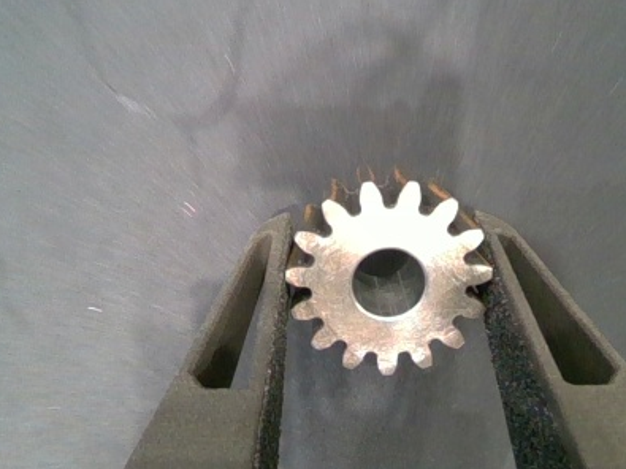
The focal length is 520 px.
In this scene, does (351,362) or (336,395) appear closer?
(351,362)

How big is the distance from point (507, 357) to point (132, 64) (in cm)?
11.4

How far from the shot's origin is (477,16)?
0.12m

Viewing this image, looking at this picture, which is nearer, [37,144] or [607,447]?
[607,447]

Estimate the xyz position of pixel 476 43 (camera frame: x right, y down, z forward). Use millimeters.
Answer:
(40, -47, 127)

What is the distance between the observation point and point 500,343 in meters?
0.10

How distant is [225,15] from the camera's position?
0.13 metres

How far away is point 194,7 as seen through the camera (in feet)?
0.43

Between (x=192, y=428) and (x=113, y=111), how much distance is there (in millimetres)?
98

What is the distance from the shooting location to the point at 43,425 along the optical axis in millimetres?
163

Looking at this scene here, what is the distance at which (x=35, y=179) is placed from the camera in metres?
0.14

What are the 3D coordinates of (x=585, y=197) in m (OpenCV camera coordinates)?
(0.072, -0.010, 0.133)

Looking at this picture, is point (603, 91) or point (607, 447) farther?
point (603, 91)

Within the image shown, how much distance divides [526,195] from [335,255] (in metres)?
0.06

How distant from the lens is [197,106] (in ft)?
0.45

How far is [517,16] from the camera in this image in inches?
4.91

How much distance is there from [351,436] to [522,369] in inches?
3.36

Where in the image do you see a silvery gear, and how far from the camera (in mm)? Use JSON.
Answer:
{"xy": [390, 278], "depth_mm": 116}
